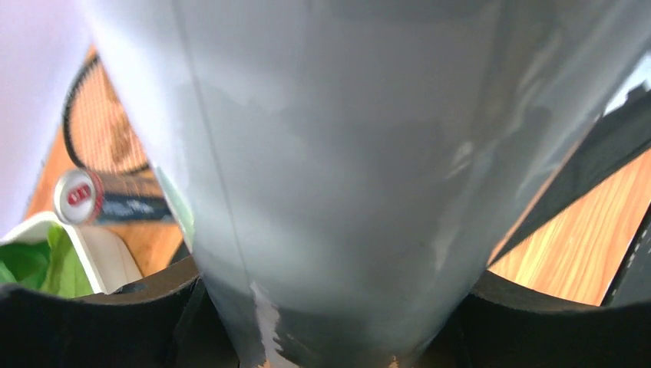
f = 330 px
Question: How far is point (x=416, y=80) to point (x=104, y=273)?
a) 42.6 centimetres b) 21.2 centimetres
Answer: a

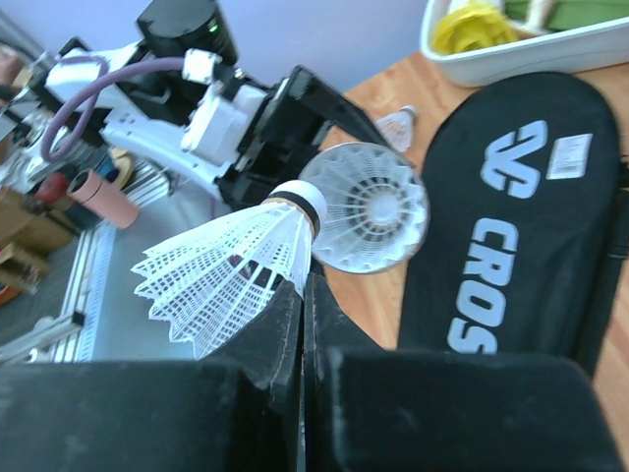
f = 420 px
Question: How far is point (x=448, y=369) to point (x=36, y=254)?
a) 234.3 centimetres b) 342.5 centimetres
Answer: b

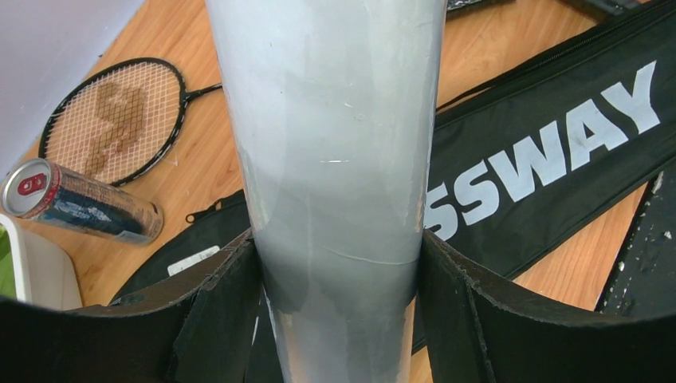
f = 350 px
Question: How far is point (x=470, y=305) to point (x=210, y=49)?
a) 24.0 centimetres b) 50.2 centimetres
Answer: b

